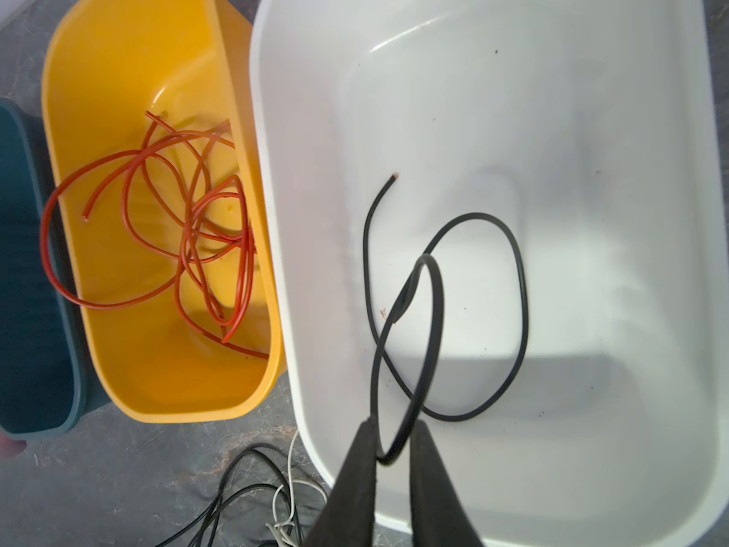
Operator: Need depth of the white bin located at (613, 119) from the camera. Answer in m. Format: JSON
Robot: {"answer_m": 0.122}
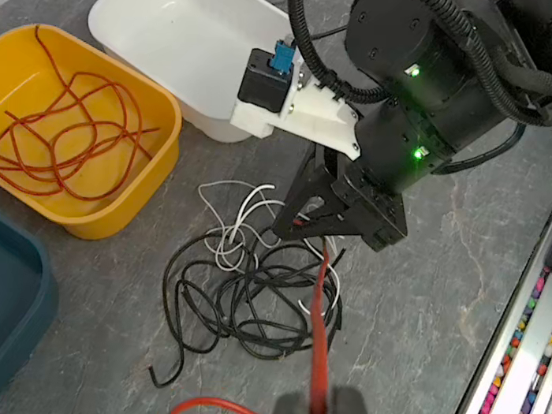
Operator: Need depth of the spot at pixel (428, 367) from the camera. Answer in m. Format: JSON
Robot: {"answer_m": 0.506}
